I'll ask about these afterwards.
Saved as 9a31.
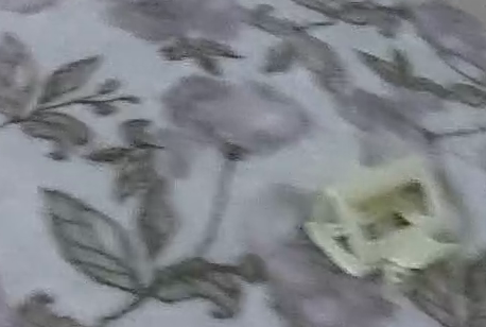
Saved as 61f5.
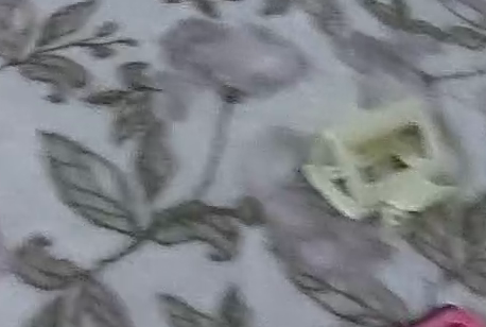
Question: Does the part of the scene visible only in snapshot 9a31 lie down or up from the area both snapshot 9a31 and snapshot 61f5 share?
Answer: up

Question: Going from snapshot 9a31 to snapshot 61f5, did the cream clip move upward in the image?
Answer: yes

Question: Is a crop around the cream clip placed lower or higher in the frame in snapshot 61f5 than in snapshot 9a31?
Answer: higher

